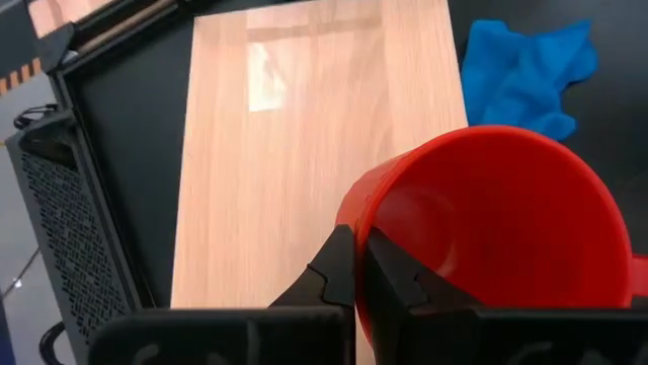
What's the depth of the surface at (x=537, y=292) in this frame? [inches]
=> 4.8 inches
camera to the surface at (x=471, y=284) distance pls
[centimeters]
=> 14.8 centimeters
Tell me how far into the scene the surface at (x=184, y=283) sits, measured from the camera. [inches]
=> 8.1 inches
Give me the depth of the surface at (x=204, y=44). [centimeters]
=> 25.4 centimeters
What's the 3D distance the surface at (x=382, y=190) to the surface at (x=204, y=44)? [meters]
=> 0.226 meters
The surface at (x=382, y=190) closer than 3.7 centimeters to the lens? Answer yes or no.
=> no
